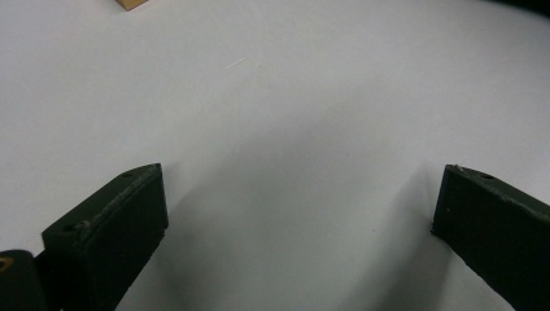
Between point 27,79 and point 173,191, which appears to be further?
point 27,79

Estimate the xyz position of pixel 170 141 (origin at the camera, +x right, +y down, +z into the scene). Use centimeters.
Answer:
(-4.3, -0.6, 11.6)

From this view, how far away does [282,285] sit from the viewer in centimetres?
9.3

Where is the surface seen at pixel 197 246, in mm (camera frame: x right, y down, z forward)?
(-27, 32, 98)

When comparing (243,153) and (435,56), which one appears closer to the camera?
(243,153)

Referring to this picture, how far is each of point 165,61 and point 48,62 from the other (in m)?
0.057

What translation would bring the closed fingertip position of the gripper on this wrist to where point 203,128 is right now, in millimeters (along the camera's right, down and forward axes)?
(-40, -19, 5)

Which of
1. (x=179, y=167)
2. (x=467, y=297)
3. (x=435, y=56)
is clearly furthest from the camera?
(x=435, y=56)

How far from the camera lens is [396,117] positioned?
4.70 inches

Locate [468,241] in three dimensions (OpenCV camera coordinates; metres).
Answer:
(0.053, 0.023, 0.076)

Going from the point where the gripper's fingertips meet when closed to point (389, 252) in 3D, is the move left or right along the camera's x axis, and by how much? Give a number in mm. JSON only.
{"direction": "right", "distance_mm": 30}

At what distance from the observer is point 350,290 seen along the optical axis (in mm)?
92

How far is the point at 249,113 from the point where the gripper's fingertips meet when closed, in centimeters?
3.4

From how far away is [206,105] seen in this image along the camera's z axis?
0.123 meters

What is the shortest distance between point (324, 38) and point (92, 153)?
11.7 centimetres

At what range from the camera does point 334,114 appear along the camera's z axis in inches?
4.73

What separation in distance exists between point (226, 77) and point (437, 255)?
11.1 centimetres

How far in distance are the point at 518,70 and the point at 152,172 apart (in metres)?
0.162

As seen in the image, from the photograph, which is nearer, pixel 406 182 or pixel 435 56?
pixel 406 182

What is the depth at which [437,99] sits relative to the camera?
12.3 centimetres

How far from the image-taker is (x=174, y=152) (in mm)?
114

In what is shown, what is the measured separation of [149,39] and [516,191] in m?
0.156

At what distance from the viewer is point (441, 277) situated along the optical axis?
9.3 cm

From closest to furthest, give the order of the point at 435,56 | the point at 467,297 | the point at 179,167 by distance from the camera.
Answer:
the point at 467,297 < the point at 179,167 < the point at 435,56

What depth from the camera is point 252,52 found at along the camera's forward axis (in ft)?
0.444

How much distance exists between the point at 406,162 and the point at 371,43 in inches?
2.50

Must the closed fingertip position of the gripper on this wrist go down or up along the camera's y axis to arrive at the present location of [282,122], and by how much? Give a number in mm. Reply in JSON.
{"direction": "up", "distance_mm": 21}
